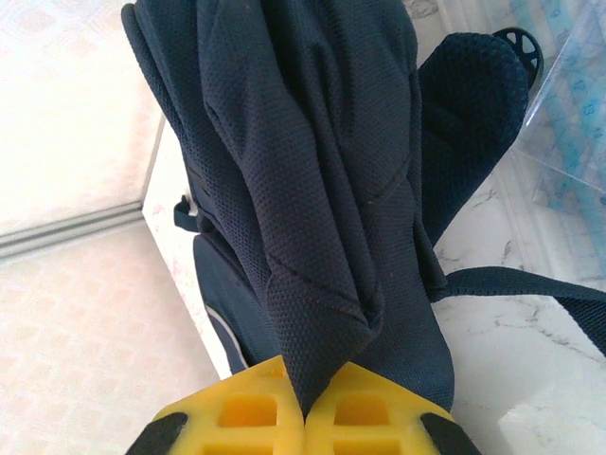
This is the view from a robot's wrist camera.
Of the two, pixel (246, 80) and pixel (461, 362), which one is farther back?
pixel (461, 362)

Estimate how far from the lens pixel (255, 116) is. Give it in mm. Leave out the unit.
66

Say whether pixel (61, 163) is located less than 1000 mm from the camera that shot this. Write 1 for yes and 0 for no.
1

